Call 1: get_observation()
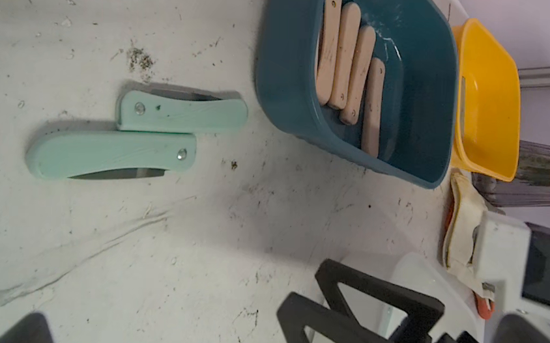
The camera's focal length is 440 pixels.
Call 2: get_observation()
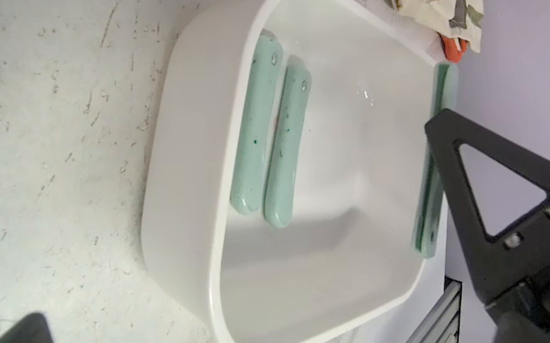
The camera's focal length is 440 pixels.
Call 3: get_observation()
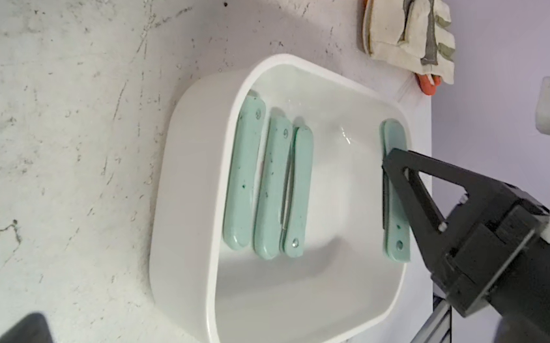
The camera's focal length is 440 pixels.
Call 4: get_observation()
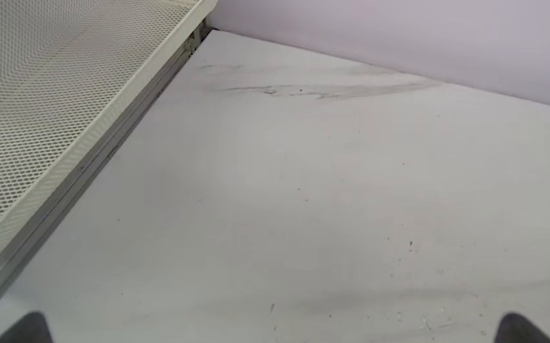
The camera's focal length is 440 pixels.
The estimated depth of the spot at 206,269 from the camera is 38 cm.
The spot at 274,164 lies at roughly 45 cm from the camera.
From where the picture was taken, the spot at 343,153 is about 45 cm away.
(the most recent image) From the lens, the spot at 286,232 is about 40 cm away.
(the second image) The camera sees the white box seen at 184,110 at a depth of 19 cm.
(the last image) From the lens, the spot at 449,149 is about 45 cm away.
